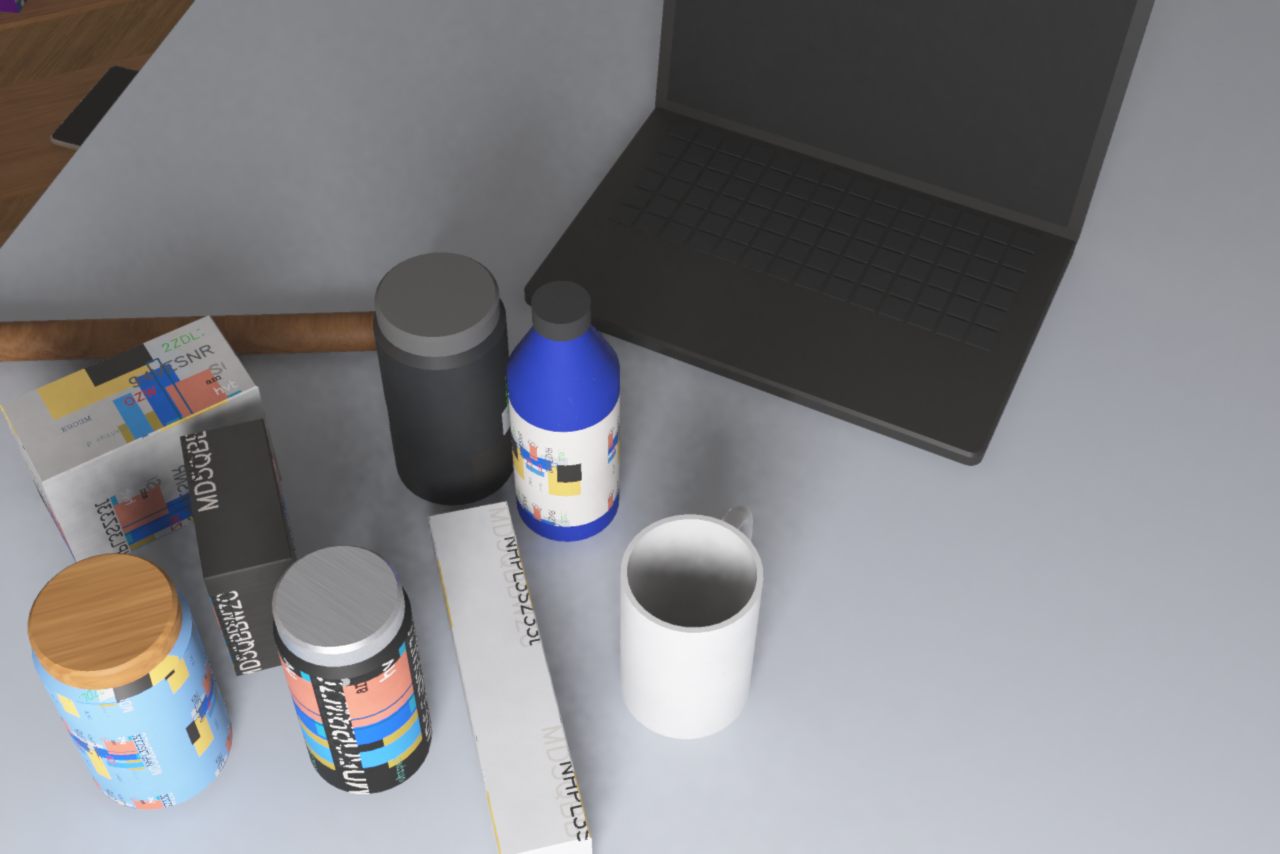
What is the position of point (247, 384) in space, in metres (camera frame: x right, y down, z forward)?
(-0.214, -0.023, 0.898)

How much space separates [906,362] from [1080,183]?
0.17 meters

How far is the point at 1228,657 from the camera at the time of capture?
0.90m

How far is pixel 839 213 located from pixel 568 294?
1.051 ft

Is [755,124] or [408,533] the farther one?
[755,124]

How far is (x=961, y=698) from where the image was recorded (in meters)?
0.88

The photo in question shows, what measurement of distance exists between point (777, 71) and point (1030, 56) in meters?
0.17

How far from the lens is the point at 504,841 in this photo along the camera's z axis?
78.3cm

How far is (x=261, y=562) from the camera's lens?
81.5 centimetres

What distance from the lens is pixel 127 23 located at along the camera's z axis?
260.0cm

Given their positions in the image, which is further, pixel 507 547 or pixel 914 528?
pixel 914 528

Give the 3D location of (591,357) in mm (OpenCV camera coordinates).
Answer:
(-25, -36, 844)

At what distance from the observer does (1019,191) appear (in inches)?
42.35

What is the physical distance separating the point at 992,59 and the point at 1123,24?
0.09 meters

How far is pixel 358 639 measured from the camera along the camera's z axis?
0.73 metres

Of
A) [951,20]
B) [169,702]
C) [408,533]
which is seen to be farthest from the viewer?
[951,20]

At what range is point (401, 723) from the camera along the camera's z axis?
0.80m
